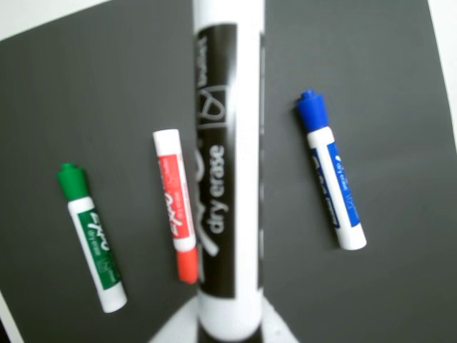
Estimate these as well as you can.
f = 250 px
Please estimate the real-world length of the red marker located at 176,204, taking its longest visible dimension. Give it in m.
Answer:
0.121 m
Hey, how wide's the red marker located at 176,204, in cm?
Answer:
1.7 cm
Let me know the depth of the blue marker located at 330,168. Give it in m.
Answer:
0.177 m
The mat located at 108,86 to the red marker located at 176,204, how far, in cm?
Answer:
10.7 cm
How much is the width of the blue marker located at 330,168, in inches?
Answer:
0.7 in
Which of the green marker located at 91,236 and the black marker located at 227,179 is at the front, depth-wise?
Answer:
the black marker
